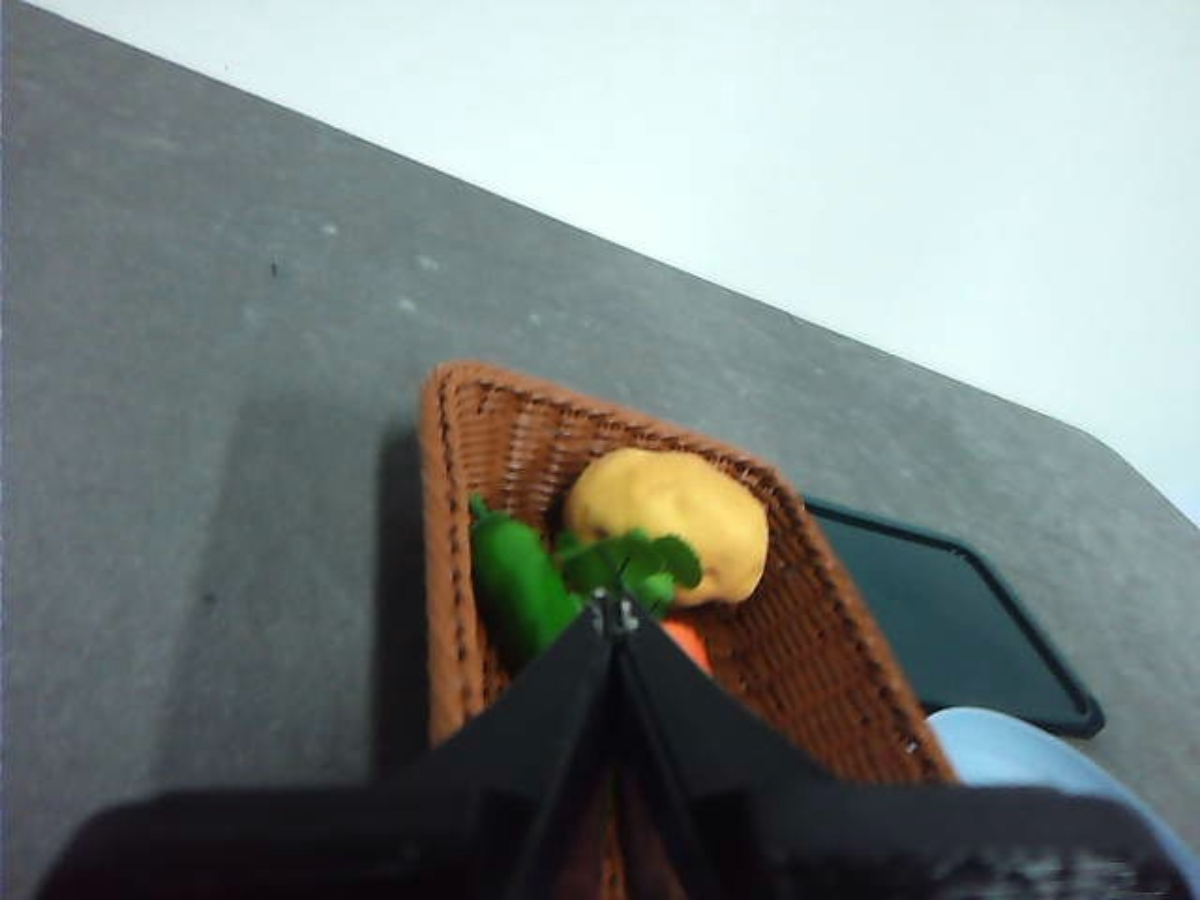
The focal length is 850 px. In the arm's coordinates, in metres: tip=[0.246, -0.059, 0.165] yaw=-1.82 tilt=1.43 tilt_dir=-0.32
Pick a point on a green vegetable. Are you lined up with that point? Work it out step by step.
Green vegetable: at (516, 580)
Spot straight below the gripper: below the image
Offset right in the image ≈ 0.015 m
Offset up in the image ≈ 0.139 m
Image right, in the arm's axes = (cos(yaw), sin(yaw)) = (cos(-1.82), sin(-1.82)) = (-0.247, -0.969)
Image up, in the arm's axes = (-sin(yaw), cos(yaw)) = (0.969, -0.247)
Move = offset right · image right + offset up · image up = 0.015 · (-0.247, -0.969) + 0.139 · (0.969, -0.247) = (0.131, -0.049) m
Target = tip + move = (0.246, -0.059) + (0.131, -0.049) = (0.377, -0.108) m
Length of the move = √(0.131² + (-0.049)²) = 0.140 m
Lined up (within 0.02 m)? 0.140 ≥ 0.02, so no
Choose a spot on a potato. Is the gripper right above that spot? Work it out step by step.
Potato: at (668, 524)
Spot straight below the gripper: below the image
Offset right in the image ≈ 0.068 m
Offset up in the image ≈ 0.183 m
Image right, in the arm's axes = (cos(yaw), sin(yaw)) = (cos(-1.82), sin(-1.82)) = (-0.247, -0.969)
Image up, in the arm's axes = (-sin(yaw), cos(yaw)) = (0.969, -0.247)
Move = offset right · image right + offset up · image up = 0.068 · (-0.247, -0.969) + 0.183 · (0.969, -0.247) = (0.161, -0.111) m
Target = tip + move = (0.246, -0.059) + (0.161, -0.111) = (0.407, -0.170) m
Length of the move = √(0.161² + (-0.111)²) = 0.196 m
Lined up (within 0.02 m)? 0.196 ≥ 0.02, so no
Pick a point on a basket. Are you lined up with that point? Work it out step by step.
Basket: at (460, 561)
Spot straight below the gripper: below the image
Offset right in the image ≈ -0.009 m
Offset up in the image ≈ 0.123 m
Image right, in the arm's axes = (cos(yaw), sin(yaw)) = (cos(-1.82), sin(-1.82)) = (-0.247, -0.969)
Image up, in the arm's axes = (-sin(yaw), cos(yaw)) = (0.969, -0.247)
Move = offset right · image right + offset up · image up = -0.009 · (-0.247, -0.969) + 0.123 · (0.969, -0.247) = (0.121, -0.022) m
Target = tip + move = (0.246, -0.059) + (0.121, -0.022) = (0.367, -0.081) m
Length of the move = √(0.121² + (-0.022)²) = 0.123 m
Lined up (within 0.02 m)? 0.123 ≥ 0.02, so no
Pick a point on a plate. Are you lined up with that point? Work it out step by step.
Plate: at (1024, 750)
Spot straight below the gripper: below the image
Offset right in the image ≈ 0.298 m
Offset up in the image ≈ 0.198 m
Image right, in the arm's axes = (cos(yaw), sin(yaw)) = (cos(-1.82), sin(-1.82)) = (-0.247, -0.969)
Image up, in the arm's axes = (-sin(yaw), cos(yaw)) = (0.969, -0.247)
Move = offset right · image right + offset up · image up = 0.298 · (-0.247, -0.969) + 0.198 · (0.969, -0.247) = (0.118, -0.338) m
Target = tip + move = (0.246, -0.059) + (0.118, -0.338) = (0.364, -0.397) m
Length of the move = √(0.118² + (-0.338)²) = 0.358 m
Lined up (within 0.02 m)? 0.358 ≥ 0.02, so no
